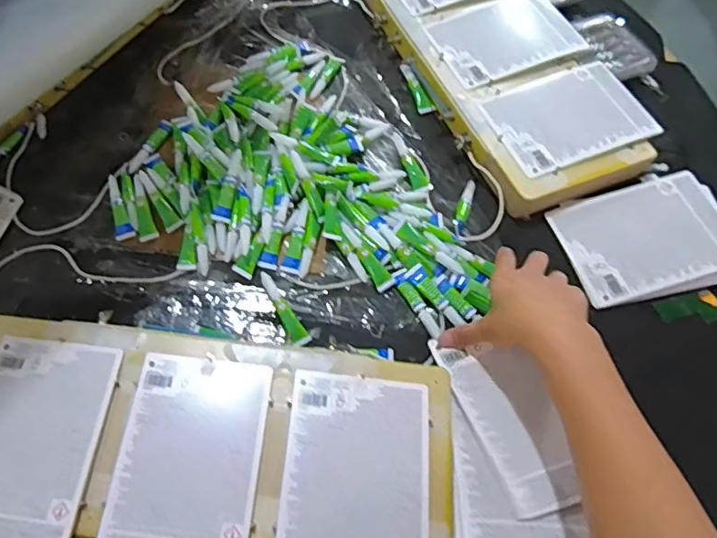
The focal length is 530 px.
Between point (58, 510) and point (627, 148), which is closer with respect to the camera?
point (58, 510)

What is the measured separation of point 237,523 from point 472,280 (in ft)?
1.02

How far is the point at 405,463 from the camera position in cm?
43.5

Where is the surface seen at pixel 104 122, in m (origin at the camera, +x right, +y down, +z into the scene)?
(-0.307, -0.177, 0.599)

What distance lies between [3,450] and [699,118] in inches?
32.15

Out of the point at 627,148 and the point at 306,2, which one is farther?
the point at 306,2

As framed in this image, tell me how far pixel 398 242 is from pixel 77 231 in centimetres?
34.6

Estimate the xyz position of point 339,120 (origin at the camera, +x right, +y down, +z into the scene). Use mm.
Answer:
(-24, -173, 608)

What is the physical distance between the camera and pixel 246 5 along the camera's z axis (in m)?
0.71

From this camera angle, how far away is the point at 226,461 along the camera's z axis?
0.42 meters

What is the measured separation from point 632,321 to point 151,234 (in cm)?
49.9

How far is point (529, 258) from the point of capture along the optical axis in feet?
1.70

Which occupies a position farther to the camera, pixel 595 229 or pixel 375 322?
pixel 595 229

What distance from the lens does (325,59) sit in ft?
2.20

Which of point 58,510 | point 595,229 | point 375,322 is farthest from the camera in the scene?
point 595,229

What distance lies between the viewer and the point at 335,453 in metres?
0.43

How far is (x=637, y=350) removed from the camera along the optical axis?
551 millimetres

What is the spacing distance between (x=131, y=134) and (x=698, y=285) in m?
0.63

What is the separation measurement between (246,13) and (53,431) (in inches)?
22.82

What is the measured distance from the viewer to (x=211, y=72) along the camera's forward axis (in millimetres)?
652

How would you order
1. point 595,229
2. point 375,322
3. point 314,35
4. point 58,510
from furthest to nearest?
point 314,35 → point 595,229 → point 375,322 → point 58,510

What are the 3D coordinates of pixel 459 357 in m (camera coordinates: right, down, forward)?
(0.092, 0.082, 0.507)

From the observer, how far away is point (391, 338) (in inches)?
20.75
